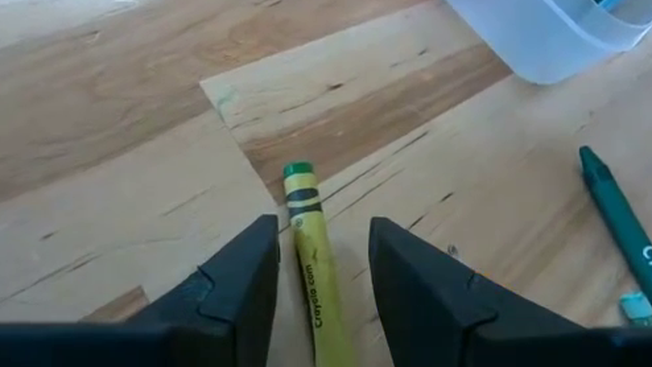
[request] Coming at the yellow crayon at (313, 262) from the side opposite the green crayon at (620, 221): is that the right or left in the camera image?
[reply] left
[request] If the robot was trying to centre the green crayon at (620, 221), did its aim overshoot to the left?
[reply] yes
